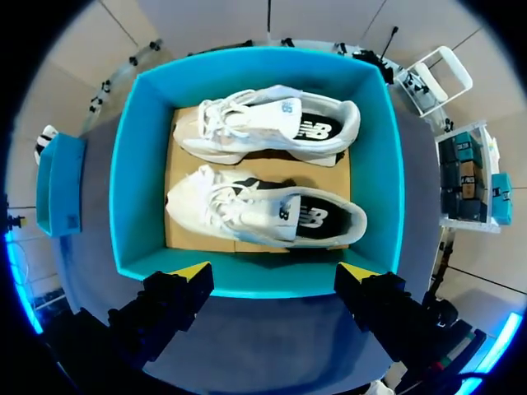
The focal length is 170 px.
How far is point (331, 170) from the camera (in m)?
0.296
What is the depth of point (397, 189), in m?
0.170
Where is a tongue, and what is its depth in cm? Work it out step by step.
Location: (273, 218)
Edges: (242, 213), (298, 218)
Apparent size = √((298 − 242)² + (218 − 213)²) = 56 px
True size ≈ 6.6 cm
Depth = focal length × true size / apparent size = 170 × 6.6 / 56 = 20.0 cm
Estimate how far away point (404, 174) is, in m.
0.310
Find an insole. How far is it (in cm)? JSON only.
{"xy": [323, 220], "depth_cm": 24.6}
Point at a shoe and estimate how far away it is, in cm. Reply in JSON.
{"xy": [310, 125], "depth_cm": 25.0}
